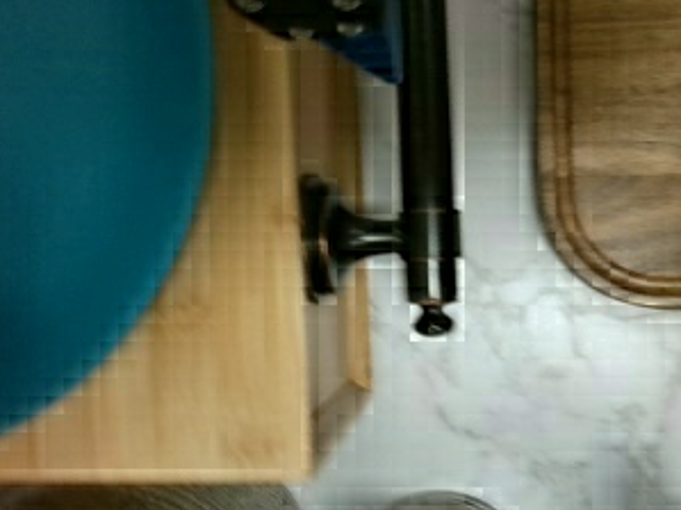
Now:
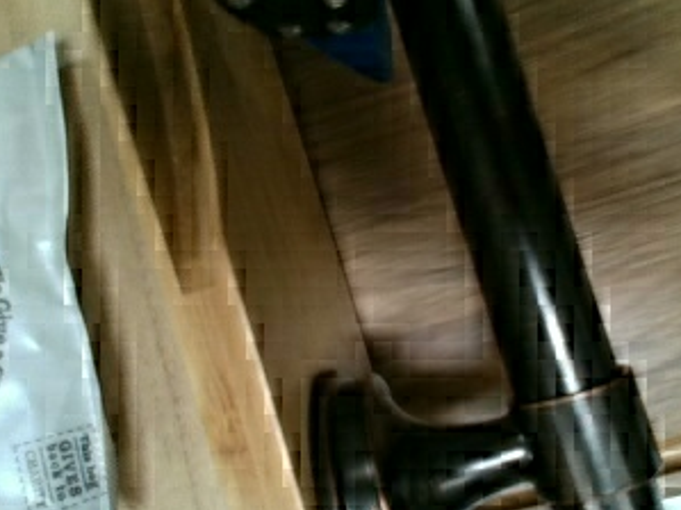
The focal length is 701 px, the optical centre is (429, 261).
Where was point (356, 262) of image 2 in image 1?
[580, 126]
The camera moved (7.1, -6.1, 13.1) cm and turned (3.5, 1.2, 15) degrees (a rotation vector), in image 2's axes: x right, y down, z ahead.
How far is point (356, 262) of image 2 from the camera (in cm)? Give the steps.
In image 1: (580, 126)
Lens distortion: small
Without the rotation = (580, 126) rotated by (-3.5, -1.2, -15) degrees = (529, 138)
Disparity in x = 529 - 356 = 173 px
Pixels from centre = 529 - 429 = 100 px
Depth = (focal length · move right - pixels from centre · move ahead) / disparity = (701 · 7.1 - 100 · 13.1) / 173 = (4977.1 - 1310) / 173 = 3667.1 / 173 = 21.2 cm
